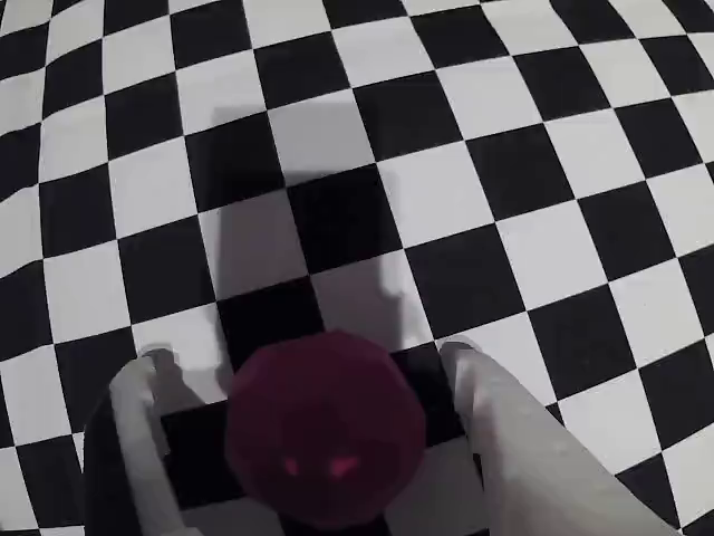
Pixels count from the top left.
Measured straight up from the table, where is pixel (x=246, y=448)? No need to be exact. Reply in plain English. Its height is 3 centimeters.
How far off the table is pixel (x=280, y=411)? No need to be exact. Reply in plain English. Its height is 3 centimeters.
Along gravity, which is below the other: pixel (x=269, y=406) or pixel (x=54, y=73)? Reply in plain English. It's pixel (x=54, y=73).
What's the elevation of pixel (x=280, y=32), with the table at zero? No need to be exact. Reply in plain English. Its height is 0 centimeters.
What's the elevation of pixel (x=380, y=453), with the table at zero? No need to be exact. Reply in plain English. It's 3 centimeters up.
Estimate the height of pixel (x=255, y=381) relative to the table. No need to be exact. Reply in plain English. It's 3 centimeters up.
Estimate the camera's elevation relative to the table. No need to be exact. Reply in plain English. The camera is at 12 centimeters.
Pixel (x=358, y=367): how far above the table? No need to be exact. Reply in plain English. It's 3 centimeters up.
